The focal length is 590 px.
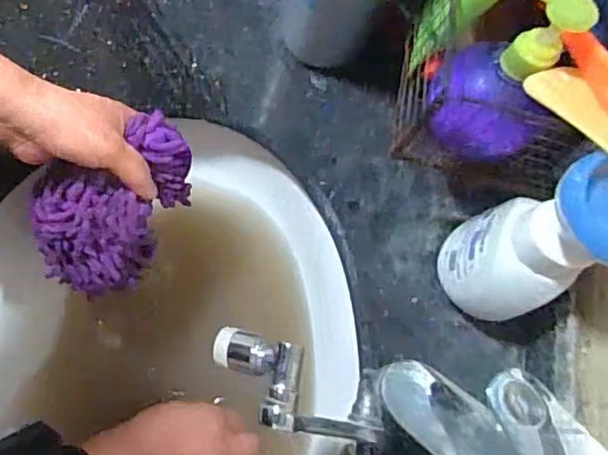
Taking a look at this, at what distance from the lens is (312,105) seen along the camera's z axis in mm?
540

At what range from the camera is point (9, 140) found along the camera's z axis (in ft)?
1.20

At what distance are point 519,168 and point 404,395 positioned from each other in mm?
183

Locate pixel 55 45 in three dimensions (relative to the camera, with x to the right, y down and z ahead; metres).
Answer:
(-0.225, -0.166, 0.495)

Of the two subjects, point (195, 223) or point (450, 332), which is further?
point (195, 223)

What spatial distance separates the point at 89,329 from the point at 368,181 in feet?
0.94

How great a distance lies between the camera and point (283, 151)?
1.721 ft

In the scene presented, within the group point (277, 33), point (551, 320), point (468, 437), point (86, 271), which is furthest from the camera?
point (277, 33)

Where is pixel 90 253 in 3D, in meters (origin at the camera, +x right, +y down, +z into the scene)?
(-0.160, 0.020, 0.426)

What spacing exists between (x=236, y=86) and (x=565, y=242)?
0.919 ft

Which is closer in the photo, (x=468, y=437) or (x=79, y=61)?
(x=468, y=437)

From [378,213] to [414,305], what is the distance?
3.10 inches

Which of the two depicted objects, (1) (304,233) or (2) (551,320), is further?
(1) (304,233)

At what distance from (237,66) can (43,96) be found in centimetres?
21.2

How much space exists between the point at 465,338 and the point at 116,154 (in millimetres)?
300

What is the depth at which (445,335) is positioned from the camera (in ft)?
1.64

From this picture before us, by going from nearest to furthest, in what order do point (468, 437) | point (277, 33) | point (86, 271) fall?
point (468, 437) → point (86, 271) → point (277, 33)

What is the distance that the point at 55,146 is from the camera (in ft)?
1.23

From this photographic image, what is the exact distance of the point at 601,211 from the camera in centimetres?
36.9

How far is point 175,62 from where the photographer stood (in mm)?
520

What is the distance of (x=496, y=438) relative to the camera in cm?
36.0

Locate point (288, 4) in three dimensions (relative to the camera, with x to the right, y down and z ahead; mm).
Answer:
(-16, -212, 556)

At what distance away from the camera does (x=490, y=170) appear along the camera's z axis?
0.46 meters
